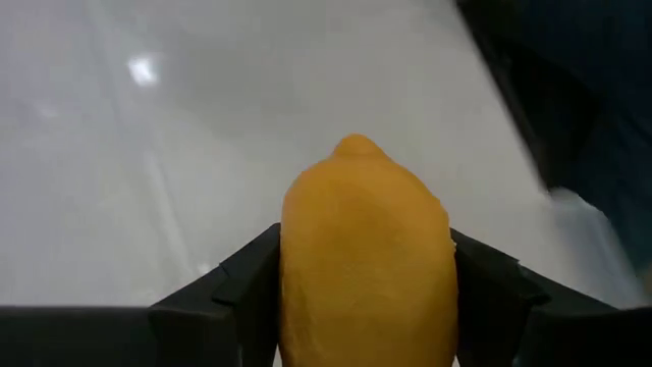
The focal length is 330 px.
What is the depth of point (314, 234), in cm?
7.4
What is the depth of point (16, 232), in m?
0.193
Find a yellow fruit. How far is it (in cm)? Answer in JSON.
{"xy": [370, 279], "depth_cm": 7.0}
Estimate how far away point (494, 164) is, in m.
0.251
